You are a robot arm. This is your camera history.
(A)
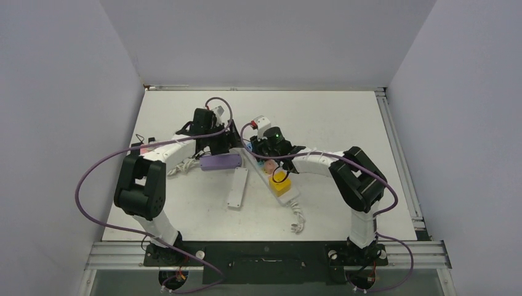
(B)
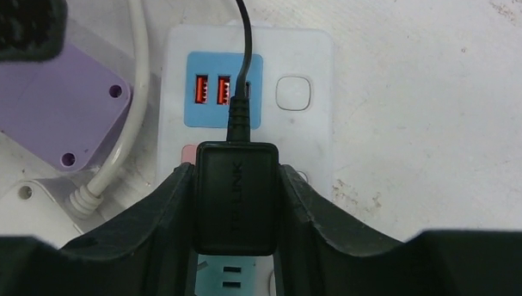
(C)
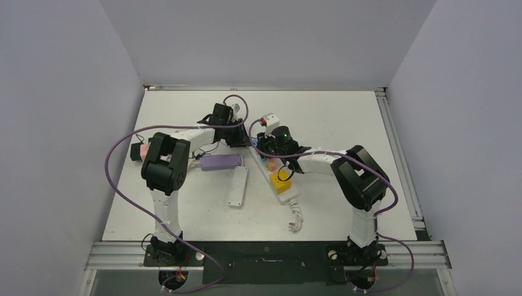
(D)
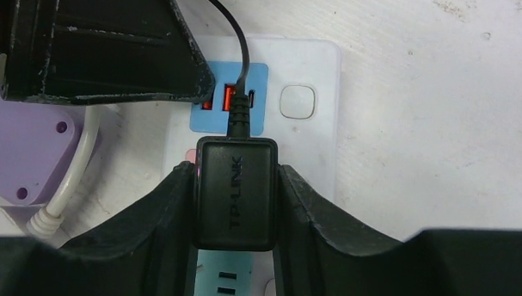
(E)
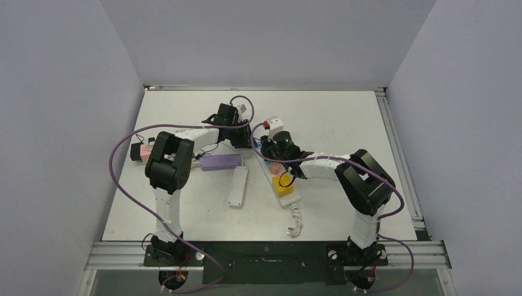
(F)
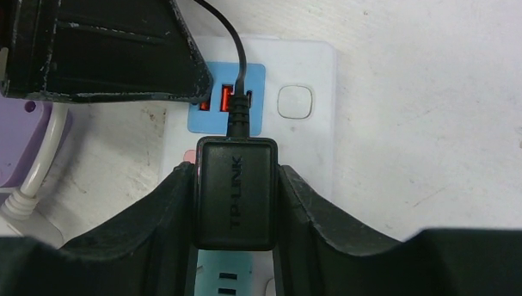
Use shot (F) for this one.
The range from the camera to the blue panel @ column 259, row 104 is 6.6 inches.
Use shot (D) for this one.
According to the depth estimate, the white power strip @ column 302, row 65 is 6.7 inches from the camera.
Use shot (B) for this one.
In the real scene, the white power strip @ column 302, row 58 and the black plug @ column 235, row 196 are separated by 3.1 inches, point to point.
